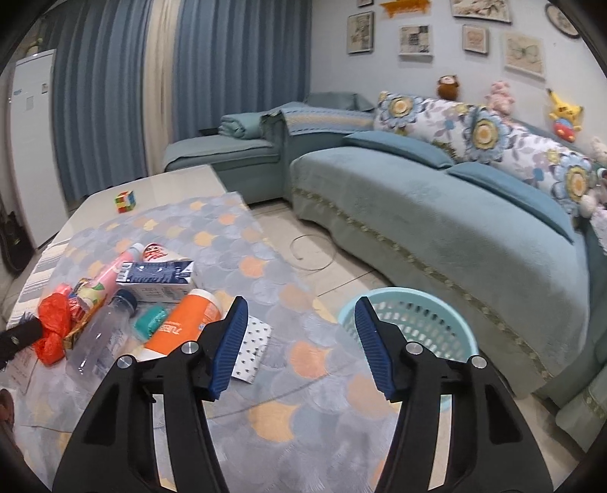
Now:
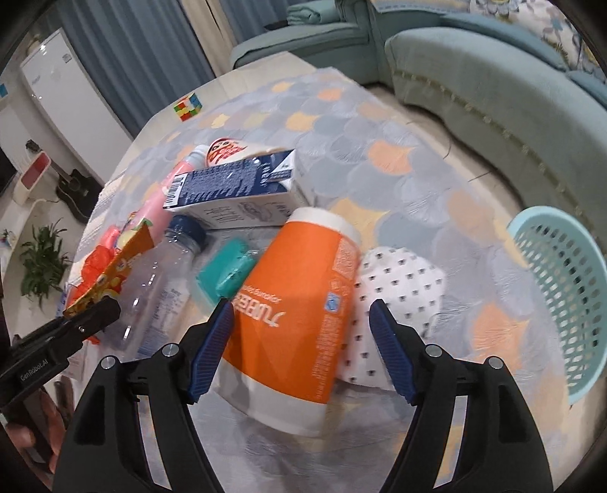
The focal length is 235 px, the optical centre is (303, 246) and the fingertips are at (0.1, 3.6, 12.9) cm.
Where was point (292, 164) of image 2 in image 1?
[191, 269]
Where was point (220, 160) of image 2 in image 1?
[152, 259]
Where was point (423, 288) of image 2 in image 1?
[254, 331]
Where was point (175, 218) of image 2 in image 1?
[120, 290]
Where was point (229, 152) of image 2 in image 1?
[157, 255]
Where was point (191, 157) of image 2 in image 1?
[131, 250]
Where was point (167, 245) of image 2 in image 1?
[115, 306]
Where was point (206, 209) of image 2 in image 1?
[143, 287]
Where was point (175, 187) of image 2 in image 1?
[124, 270]
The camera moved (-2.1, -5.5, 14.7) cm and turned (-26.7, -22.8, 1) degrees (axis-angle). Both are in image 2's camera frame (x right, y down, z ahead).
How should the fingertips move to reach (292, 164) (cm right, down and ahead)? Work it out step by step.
Same point in image 1: (191, 269)
Lens distortion: small
Corrected for the turn = (191, 269) rotated by (26.7, 22.8, -1) degrees = (289, 158)
Disparity in y = 158 − 164 = -6 px, too small to triangulate
Depth ≈ 15.4 cm
Right of the camera ≈ -0.8 cm
Down from the camera ≈ -5.7 cm
From the fingertips = (right, down, depth) − fingertips = (-0.8, -5.7, 15.4) − (0.1, 3.6, 12.9) = (-0.9, -9.3, 2.5) cm
Between the fingers? no
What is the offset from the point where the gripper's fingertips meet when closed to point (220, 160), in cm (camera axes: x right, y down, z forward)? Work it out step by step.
Same point in image 1: (152, 259)
Lens distortion: too large to triangulate
Depth ≈ 21.3 cm
Right of the camera ≈ -8.3 cm
Down from the camera ≈ -8.6 cm
From the fingertips = (right, down, depth) − fingertips = (-8.3, -8.6, 21.3) − (0.1, 3.6, 12.9) = (-8.4, -12.2, 8.4) cm
Between the fingers? no
